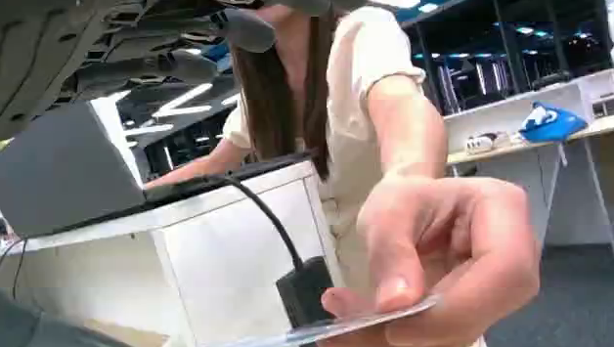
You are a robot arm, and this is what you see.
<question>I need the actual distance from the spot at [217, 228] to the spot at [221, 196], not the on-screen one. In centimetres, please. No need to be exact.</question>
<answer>approximately 3 centimetres</answer>
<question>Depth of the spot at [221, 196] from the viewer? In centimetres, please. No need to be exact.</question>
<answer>approximately 40 centimetres</answer>
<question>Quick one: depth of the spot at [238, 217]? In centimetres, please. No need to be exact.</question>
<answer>approximately 41 centimetres</answer>
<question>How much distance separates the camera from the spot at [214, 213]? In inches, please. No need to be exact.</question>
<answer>approximately 15 inches</answer>
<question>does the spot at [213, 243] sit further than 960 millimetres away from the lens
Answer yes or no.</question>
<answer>no</answer>
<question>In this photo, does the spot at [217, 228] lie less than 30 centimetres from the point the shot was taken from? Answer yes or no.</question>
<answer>no</answer>
